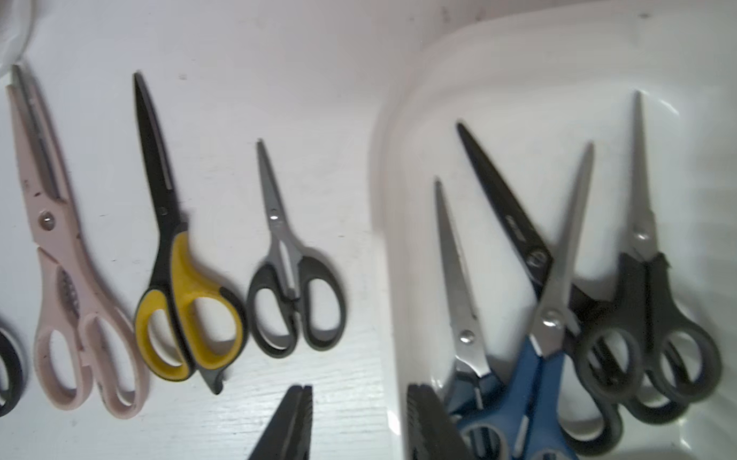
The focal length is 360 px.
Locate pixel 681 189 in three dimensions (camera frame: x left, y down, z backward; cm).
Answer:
(-15.5, -1.9, -18.6)

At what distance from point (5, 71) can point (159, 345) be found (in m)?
0.19

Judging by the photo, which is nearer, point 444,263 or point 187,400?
point 444,263

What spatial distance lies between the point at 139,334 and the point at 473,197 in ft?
0.69

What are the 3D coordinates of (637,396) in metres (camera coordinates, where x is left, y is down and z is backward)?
(-0.137, 0.079, -0.199)

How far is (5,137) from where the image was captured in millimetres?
215

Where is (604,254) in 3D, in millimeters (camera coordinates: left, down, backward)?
(-121, 11, -194)

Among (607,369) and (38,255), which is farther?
(38,255)

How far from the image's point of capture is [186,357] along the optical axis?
217 millimetres

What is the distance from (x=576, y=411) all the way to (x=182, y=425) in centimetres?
23.7

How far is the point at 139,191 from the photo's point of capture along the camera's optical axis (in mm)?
212

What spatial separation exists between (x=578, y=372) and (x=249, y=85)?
0.22 m

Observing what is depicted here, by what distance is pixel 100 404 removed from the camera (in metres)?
0.24

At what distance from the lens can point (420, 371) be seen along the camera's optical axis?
0.21 metres

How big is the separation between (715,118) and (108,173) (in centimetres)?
33.1

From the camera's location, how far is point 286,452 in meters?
0.08

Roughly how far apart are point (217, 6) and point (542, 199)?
0.20m

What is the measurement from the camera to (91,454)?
0.815 ft

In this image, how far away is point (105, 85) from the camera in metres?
0.20

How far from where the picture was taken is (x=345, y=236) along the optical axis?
0.21 meters

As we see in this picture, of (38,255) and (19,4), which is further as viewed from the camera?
(38,255)
